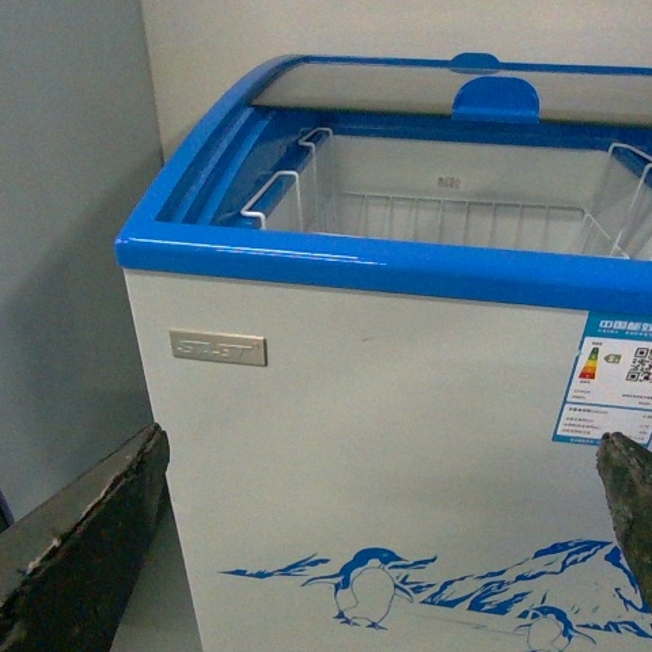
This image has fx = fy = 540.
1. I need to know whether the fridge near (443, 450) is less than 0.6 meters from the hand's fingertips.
yes
